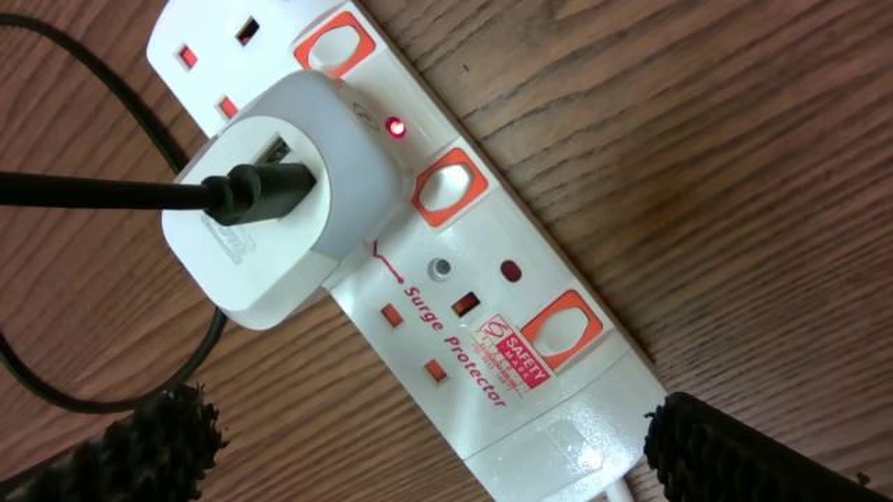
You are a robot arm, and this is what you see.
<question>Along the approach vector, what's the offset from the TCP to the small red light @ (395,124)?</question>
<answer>about 0.065 metres</answer>
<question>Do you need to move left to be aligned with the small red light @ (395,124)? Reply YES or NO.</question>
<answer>YES</answer>
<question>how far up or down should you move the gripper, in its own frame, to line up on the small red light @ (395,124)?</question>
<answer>0.049 metres up</answer>
